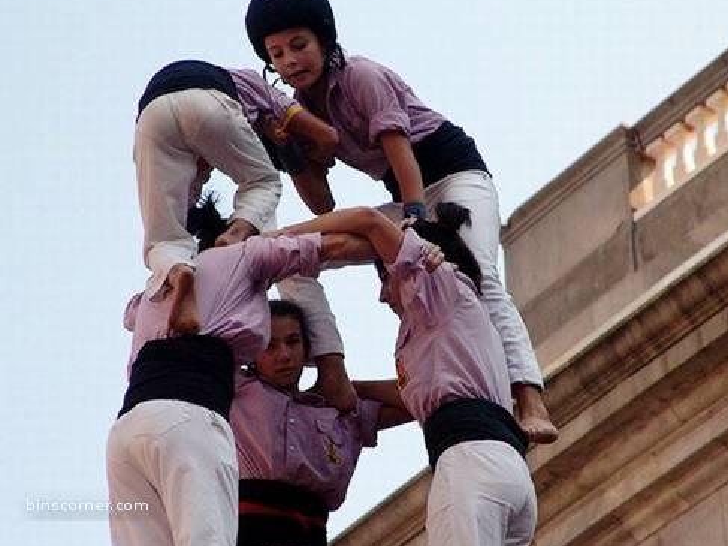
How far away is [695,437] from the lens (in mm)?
20746

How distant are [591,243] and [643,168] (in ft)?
1.76

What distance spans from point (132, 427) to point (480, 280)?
179cm

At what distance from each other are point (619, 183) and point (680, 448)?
2.38 m

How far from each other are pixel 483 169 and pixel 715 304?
414 cm

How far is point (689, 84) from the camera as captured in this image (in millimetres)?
22586

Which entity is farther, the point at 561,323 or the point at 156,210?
the point at 561,323

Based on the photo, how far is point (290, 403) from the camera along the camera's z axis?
16.2 metres

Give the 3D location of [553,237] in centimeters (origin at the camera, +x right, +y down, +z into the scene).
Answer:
(111, -21, 2293)

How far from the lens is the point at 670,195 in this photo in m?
22.2

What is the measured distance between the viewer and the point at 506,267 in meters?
23.3

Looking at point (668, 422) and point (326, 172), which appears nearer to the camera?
point (326, 172)

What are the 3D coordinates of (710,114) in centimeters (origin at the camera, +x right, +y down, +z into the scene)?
(199, -91, 2240)

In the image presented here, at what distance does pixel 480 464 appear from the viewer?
15.3 meters

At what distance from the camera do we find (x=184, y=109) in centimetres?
1574

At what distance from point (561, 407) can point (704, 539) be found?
110 centimetres

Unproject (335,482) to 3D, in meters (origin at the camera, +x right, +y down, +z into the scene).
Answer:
(-0.12, 0.86, 16.11)

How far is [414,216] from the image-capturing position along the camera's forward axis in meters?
16.0

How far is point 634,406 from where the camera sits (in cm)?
2092

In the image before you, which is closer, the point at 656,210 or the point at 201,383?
the point at 201,383

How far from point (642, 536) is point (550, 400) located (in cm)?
88
